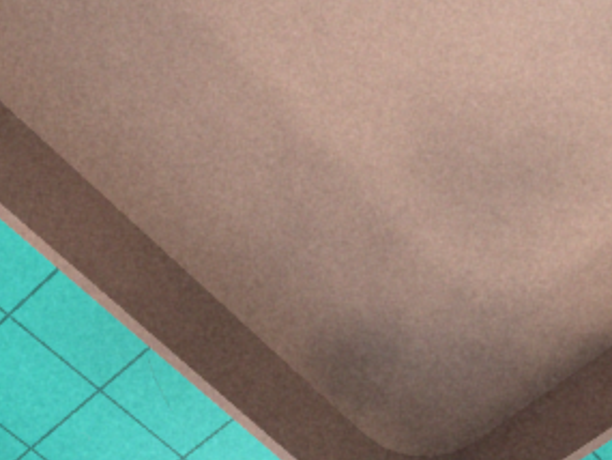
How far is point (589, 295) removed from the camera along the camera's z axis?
0.26 meters

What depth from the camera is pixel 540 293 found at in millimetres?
264

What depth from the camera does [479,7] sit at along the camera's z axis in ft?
0.77

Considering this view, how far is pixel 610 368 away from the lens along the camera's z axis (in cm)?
25.7

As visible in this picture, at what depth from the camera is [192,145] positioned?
26.7 cm

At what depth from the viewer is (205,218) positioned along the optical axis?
276 millimetres

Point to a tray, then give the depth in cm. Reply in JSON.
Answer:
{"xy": [355, 84], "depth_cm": 25.0}

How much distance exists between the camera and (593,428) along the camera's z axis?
239 mm
